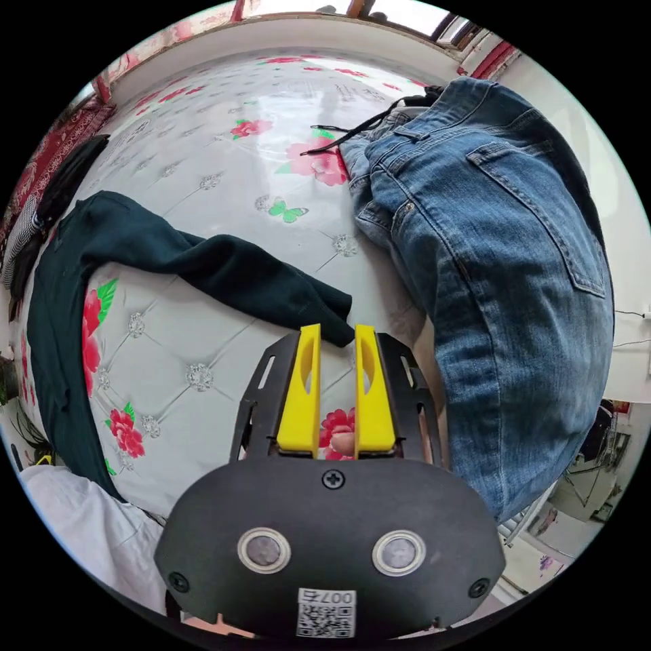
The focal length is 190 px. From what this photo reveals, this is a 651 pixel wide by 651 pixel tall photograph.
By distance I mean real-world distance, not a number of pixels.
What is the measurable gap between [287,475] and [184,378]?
0.719 ft

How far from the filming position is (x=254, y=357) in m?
0.214

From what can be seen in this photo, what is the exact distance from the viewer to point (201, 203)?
205mm

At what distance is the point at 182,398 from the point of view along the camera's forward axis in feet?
0.617

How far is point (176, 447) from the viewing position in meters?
0.179

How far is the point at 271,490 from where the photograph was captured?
0.134ft

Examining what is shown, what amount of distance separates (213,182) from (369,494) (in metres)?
0.375

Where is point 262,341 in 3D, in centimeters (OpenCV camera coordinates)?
(-7.7, 1.0, 22.0)

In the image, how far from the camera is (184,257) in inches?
7.22

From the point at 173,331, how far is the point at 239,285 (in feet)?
0.341

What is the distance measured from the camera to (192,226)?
202 millimetres

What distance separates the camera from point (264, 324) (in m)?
0.222

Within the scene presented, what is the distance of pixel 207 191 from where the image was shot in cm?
20.7

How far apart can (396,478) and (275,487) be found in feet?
0.112

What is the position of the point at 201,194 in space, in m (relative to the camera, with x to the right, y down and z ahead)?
(-0.188, -0.208, 0.205)

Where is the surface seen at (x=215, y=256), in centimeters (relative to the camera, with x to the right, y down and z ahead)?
(-13.2, -9.1, 19.5)
